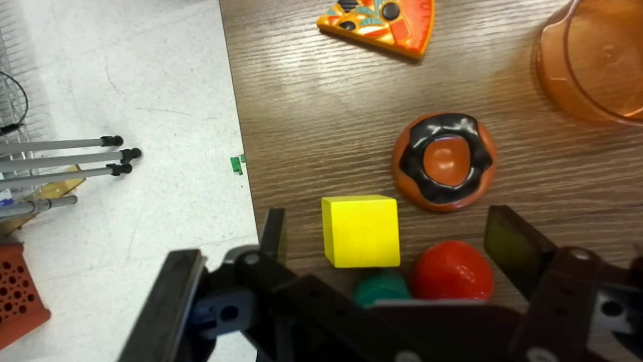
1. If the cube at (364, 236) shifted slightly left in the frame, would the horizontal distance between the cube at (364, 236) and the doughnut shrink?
No
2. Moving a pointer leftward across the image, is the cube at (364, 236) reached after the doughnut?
Yes
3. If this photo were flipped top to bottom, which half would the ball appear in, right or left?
Right
